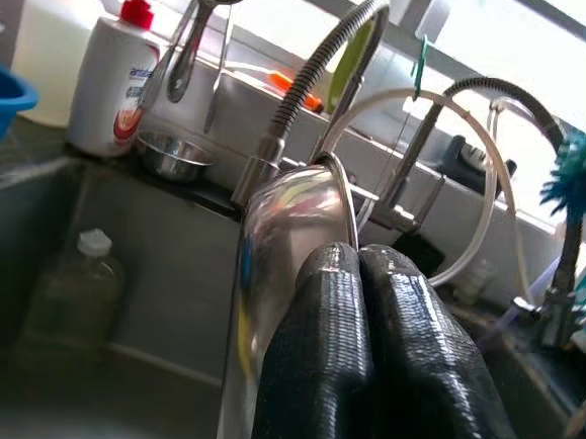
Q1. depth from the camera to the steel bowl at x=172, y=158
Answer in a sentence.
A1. Seen from the camera, the steel bowl at x=172, y=158 lies at a depth of 44.2 cm.

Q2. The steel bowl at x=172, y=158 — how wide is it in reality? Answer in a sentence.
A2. The real width of the steel bowl at x=172, y=158 is roughly 8.0 cm.

